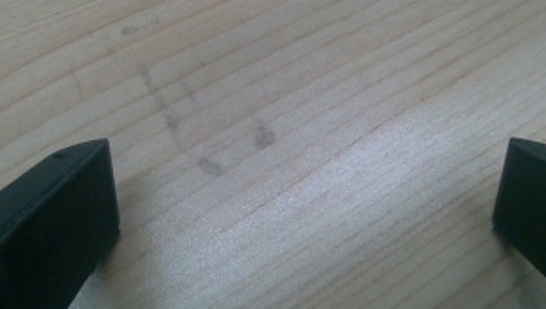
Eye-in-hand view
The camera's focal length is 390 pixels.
Question: Estimate the camera's range to the spot at pixel x=42, y=139. A rough figure will do. Reply in plain English.
Answer: Looks like 14 cm.

Question: farther from camera: the spot at pixel x=291, y=247 than the spot at pixel x=212, y=35?
Answer: No

Question: Find the distance between the spot at pixel x=175, y=236 and the camera. A rough figure will do. Reply in plain English.
Answer: About 13 cm from the camera.

Question: Quick one: depth of the spot at pixel x=313, y=203? A rough figure will do. Reply in plain English.
Answer: That's 13 cm.

Question: Estimate the distance between the camera and the spot at pixel x=342, y=234. A rough figure will do. Reply in plain English.
Answer: That's 13 cm.

